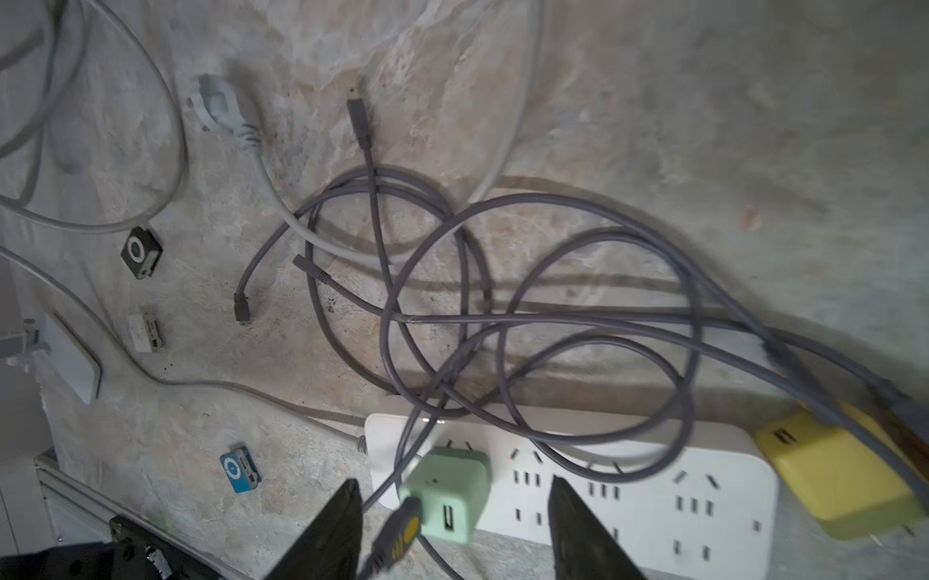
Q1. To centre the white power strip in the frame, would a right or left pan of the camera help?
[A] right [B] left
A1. A

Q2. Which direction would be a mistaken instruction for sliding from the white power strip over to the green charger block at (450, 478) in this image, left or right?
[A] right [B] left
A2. A

